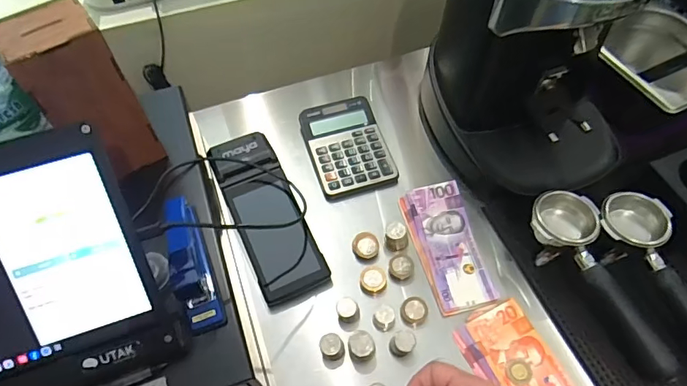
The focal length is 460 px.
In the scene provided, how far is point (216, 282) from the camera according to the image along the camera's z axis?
43.6 centimetres

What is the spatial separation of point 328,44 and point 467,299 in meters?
0.530

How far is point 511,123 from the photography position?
1.924ft

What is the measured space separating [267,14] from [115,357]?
0.587 m

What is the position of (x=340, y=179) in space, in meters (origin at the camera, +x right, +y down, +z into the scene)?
(-0.004, -0.018, 0.607)

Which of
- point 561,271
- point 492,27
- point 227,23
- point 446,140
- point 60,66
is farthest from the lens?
point 227,23

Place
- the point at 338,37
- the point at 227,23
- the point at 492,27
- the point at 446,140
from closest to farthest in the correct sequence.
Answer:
the point at 492,27 < the point at 446,140 < the point at 227,23 < the point at 338,37

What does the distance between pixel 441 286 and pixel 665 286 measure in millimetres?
236

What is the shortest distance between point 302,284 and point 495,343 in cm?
22.2

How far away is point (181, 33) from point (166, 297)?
0.453 metres

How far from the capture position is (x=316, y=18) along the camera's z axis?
2.637ft

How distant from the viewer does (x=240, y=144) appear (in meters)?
0.595

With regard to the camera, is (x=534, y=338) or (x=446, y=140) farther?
(x=446, y=140)

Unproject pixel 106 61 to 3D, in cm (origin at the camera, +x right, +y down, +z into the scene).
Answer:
(-21.1, -11.7, 40.7)

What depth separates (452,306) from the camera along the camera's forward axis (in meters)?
0.519

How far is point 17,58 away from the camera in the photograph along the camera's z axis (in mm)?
363

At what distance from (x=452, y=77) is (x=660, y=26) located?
0.339 m

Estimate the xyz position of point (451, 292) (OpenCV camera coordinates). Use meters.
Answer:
(0.124, 0.115, 0.527)

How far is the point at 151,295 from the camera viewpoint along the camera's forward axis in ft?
1.266

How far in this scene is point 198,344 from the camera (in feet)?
1.366

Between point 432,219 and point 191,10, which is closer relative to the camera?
point 432,219

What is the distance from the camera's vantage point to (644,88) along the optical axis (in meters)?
0.578

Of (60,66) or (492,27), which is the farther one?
(492,27)
